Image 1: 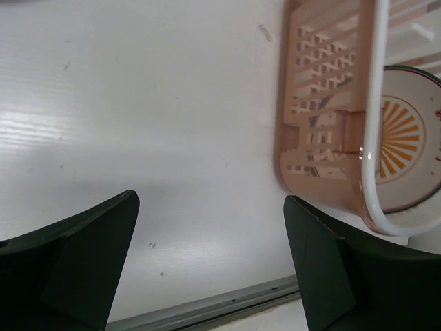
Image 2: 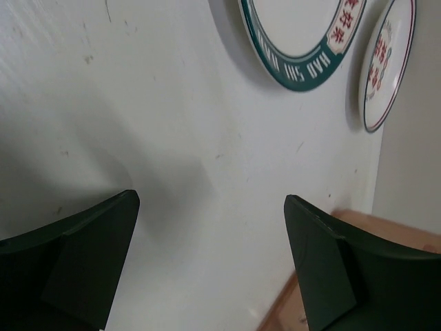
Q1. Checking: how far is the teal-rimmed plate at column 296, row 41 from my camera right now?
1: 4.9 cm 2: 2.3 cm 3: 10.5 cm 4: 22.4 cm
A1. 4

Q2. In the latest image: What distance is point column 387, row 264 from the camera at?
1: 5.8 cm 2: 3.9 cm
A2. 1

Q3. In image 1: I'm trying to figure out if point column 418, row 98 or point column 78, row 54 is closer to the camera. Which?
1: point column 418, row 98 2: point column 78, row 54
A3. 2

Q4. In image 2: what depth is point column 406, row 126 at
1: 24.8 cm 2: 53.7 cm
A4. 2

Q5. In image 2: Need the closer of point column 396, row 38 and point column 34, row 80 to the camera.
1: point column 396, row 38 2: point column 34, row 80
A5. 2

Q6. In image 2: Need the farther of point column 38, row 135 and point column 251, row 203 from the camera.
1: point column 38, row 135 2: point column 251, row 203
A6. 2

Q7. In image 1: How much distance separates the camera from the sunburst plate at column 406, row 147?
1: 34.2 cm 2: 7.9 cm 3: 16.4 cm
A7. 1

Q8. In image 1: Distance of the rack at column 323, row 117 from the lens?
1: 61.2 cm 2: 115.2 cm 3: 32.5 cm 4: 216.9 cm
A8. 3

